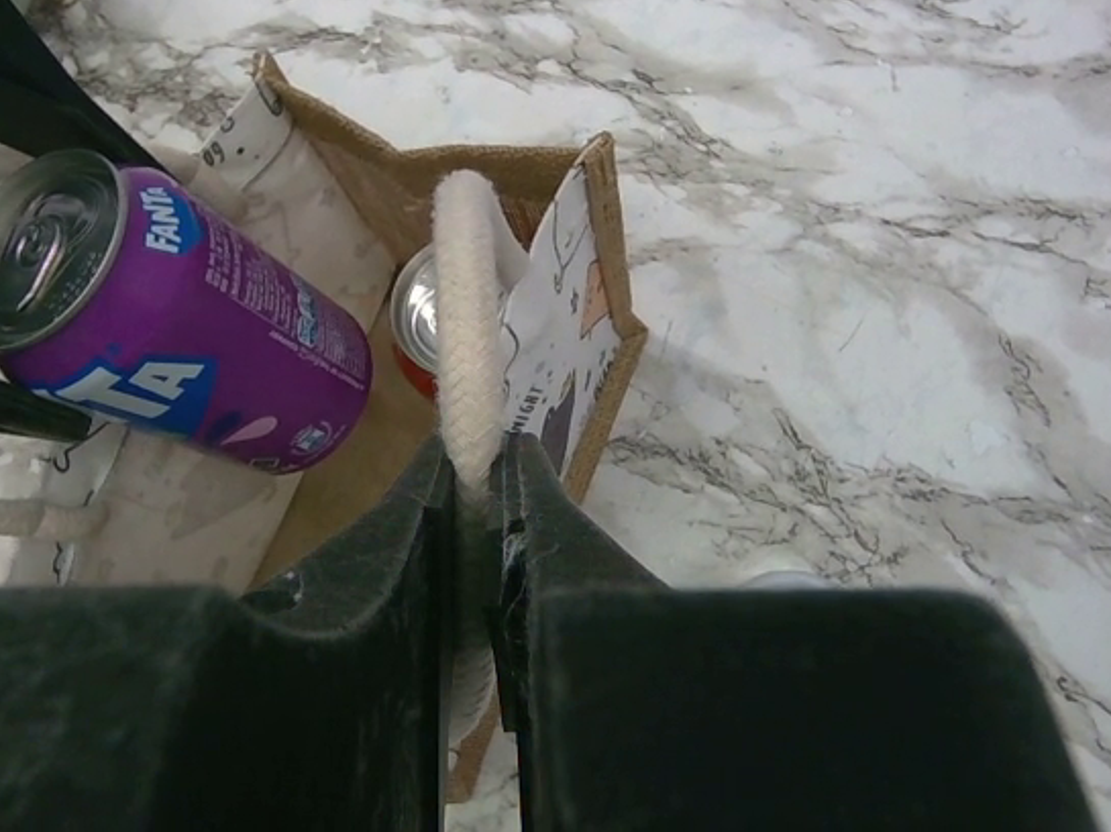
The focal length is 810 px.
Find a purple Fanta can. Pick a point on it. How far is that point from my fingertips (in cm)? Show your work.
Where the fingertips would meet: at (480, 445), depth ≈ 14.9 cm
Purple Fanta can: at (109, 290), depth ≈ 18.3 cm
Ahead = object depth - fingertip depth = 18.3 - 14.9 = 3.4 cm
Right of the fingertips ≈ -8.7 cm
Down from the fingertips ≈ -3.1 cm
Distance = √(ahead² + right² + down²) = √(3.4² + (-8.7)² + (-3.1)²) = 9.8 cm
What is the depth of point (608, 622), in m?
0.034
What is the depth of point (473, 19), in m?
0.463
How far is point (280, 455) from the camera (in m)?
0.258
